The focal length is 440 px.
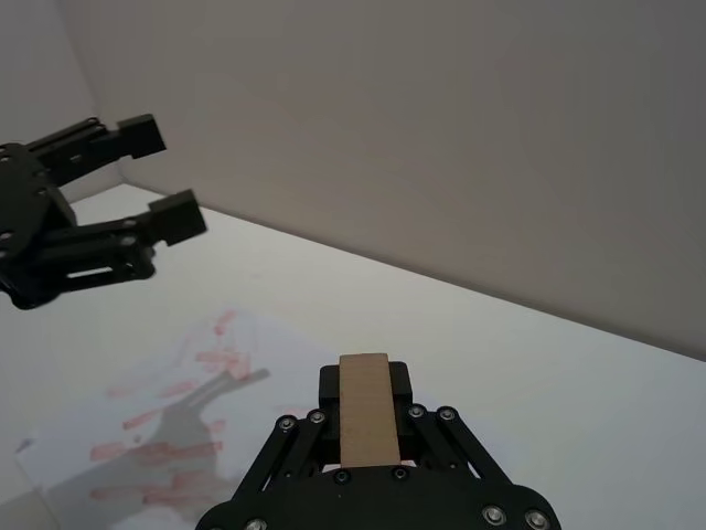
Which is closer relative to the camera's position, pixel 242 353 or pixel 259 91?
pixel 242 353

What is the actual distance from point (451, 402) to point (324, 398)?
0.209 m

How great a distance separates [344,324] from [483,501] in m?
0.321

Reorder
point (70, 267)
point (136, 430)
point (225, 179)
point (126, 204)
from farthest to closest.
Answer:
point (126, 204)
point (225, 179)
point (136, 430)
point (70, 267)

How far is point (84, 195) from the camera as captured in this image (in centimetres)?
74.2

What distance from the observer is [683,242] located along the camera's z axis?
1.056 ft

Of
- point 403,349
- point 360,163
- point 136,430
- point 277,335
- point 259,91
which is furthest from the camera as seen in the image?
point 259,91

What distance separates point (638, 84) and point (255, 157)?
1.371 ft

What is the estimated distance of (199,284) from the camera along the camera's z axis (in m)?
0.494

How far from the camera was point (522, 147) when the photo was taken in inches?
14.21

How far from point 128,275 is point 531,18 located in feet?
1.059

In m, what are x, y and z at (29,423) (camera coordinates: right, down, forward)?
(-0.262, 0.127, 0.345)

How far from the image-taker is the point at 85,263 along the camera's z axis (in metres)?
0.177

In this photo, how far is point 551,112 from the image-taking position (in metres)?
0.337

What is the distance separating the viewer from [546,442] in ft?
0.975

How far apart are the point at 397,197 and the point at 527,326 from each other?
0.595 feet

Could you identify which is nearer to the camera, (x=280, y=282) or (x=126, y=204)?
(x=280, y=282)

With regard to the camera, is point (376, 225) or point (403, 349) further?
point (376, 225)

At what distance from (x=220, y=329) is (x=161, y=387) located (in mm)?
77

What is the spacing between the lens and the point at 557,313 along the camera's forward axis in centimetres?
40.6

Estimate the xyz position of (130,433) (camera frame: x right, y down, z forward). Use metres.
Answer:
(-0.171, 0.128, 0.327)

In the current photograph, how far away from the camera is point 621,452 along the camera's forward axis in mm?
287

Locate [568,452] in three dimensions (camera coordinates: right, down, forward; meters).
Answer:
(0.144, 0.126, 0.290)
